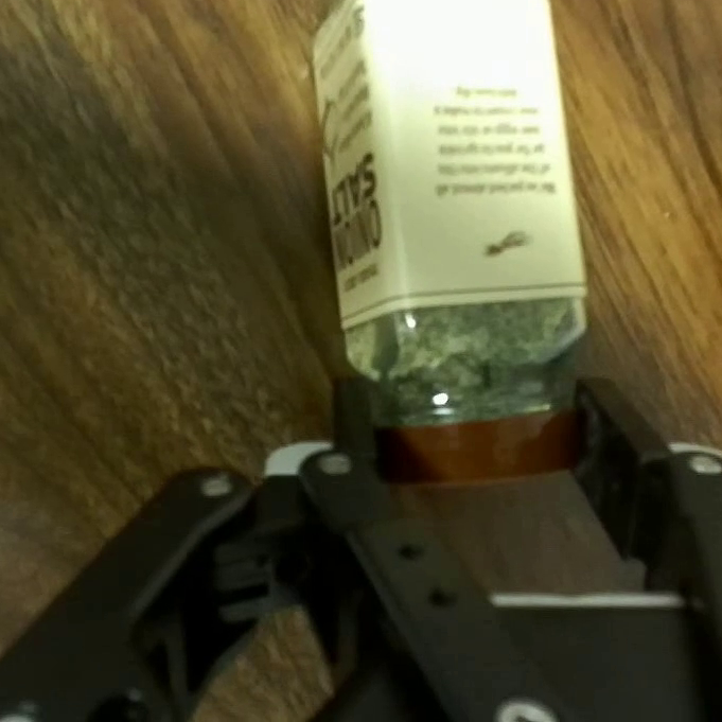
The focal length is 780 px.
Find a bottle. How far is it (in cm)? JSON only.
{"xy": [452, 204], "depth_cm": 14.5}
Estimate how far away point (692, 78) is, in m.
0.219
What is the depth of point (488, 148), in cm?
14.8
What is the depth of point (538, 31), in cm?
15.3
